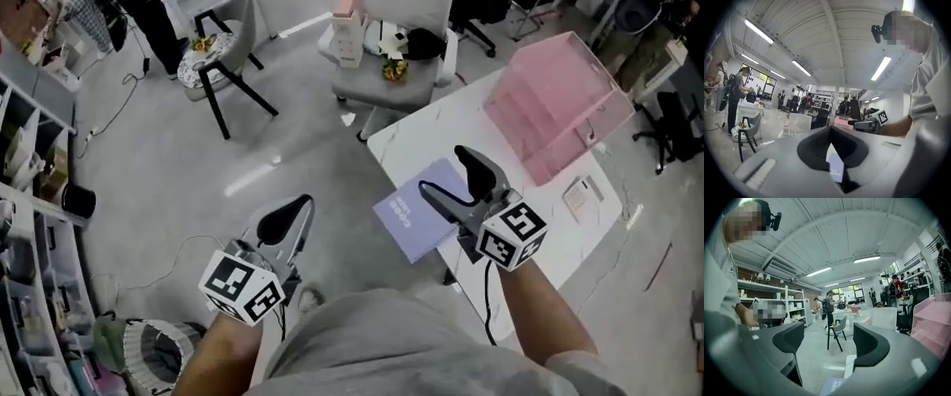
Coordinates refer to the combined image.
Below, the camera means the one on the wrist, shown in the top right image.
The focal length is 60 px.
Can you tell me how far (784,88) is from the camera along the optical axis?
14.387ft

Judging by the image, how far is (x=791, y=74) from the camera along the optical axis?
3.601m

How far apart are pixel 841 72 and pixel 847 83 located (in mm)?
1372

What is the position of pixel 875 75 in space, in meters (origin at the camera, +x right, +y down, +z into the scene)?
(1.629, -0.769, 1.621)

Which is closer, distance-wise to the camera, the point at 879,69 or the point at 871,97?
the point at 879,69

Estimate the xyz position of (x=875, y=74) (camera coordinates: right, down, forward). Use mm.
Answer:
(1577, -790, 1580)

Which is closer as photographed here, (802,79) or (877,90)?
(877,90)

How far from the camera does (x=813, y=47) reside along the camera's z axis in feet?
4.985

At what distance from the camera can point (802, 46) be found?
1.484 metres

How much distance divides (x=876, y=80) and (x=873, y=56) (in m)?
1.680

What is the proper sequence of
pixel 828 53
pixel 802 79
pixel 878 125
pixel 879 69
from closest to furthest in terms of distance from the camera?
pixel 878 125
pixel 879 69
pixel 828 53
pixel 802 79

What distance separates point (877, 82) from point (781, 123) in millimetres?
5239

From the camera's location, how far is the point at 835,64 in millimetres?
2228

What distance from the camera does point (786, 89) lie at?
457.1cm

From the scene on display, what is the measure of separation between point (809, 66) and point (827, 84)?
1.799m

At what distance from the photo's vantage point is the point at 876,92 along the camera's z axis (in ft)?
11.778

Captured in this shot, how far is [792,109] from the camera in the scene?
306.6 centimetres

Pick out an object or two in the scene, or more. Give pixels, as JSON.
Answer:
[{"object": "notebook", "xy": [836, 168]}]
